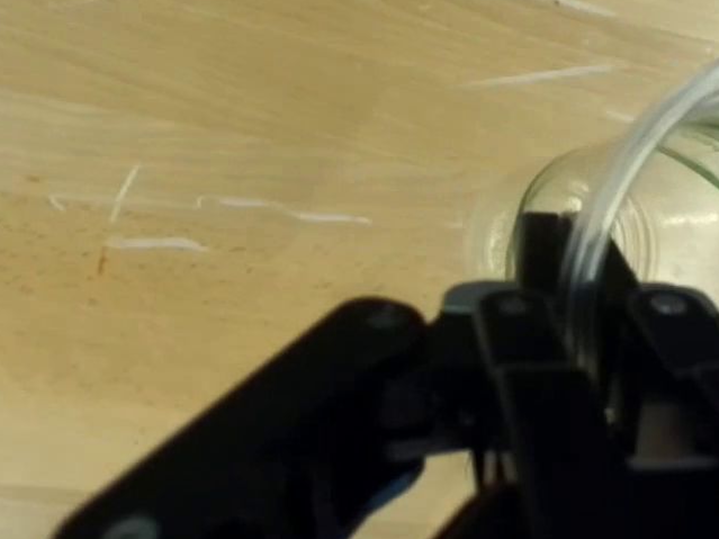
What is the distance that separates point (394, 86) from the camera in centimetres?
38.9

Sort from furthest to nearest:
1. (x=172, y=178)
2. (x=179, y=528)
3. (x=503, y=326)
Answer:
(x=172, y=178), (x=503, y=326), (x=179, y=528)

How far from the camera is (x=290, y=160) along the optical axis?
0.39m

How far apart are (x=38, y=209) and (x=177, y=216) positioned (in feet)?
0.20

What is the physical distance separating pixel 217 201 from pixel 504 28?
0.523 feet

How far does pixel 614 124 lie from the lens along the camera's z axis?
1.293 ft

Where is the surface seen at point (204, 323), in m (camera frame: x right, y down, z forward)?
(-0.072, 0.025, 0.396)

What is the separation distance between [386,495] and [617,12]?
0.33m

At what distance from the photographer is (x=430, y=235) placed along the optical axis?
395mm

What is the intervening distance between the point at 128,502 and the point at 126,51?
1.079 feet

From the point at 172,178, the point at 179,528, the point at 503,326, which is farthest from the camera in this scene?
the point at 172,178

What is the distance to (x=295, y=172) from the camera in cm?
39.0

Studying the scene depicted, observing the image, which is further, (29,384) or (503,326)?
(29,384)

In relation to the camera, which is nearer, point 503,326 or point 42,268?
point 503,326

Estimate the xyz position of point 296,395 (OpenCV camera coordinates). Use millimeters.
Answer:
(-8, 16, 105)

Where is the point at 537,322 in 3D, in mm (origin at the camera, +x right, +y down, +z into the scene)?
(26, 8, 121)

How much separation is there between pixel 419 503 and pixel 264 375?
0.102ft

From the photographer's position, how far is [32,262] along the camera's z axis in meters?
0.39

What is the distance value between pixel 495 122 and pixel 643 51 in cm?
8.2

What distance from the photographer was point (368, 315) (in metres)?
0.12

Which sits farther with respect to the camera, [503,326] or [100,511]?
[503,326]

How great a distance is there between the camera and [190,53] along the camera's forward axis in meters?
0.38

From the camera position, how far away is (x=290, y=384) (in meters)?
0.11
